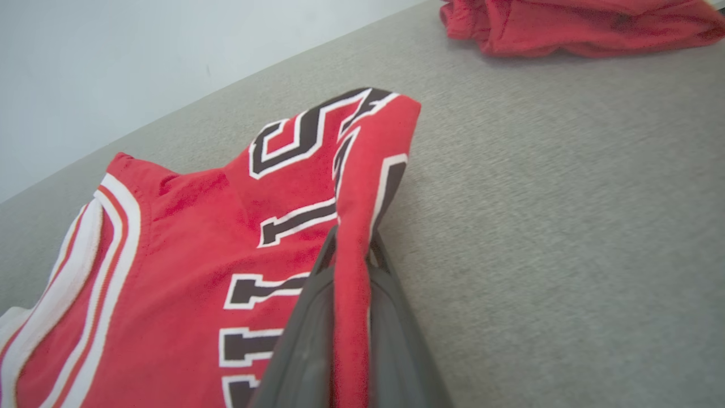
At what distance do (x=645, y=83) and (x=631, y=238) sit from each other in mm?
115

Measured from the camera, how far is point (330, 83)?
9.57 inches

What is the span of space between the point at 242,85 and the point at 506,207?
31.3 centimetres

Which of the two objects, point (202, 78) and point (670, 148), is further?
point (202, 78)

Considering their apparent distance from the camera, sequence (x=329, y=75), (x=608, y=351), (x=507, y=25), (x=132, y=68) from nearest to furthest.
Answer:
(x=608, y=351), (x=507, y=25), (x=329, y=75), (x=132, y=68)

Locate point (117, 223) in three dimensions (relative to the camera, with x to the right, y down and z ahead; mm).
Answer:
(-146, -1, 162)

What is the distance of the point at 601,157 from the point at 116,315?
0.248m

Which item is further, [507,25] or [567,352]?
[507,25]

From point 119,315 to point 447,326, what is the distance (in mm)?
149

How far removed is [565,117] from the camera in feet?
0.506

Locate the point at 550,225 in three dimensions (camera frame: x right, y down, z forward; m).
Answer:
(0.083, 0.000, 0.122)

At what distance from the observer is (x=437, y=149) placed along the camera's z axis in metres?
0.161

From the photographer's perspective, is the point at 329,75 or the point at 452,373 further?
the point at 329,75

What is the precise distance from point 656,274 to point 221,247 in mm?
184

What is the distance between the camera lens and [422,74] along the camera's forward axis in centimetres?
21.4

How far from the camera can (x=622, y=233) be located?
0.113 meters

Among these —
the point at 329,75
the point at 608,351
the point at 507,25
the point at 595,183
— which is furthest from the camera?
the point at 329,75

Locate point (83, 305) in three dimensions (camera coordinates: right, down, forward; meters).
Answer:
(-0.147, 0.042, 0.141)

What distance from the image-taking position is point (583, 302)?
102 mm

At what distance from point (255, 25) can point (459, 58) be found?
0.441m

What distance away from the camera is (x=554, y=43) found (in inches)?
6.84

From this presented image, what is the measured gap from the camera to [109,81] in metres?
0.487

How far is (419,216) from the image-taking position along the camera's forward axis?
13.8 centimetres
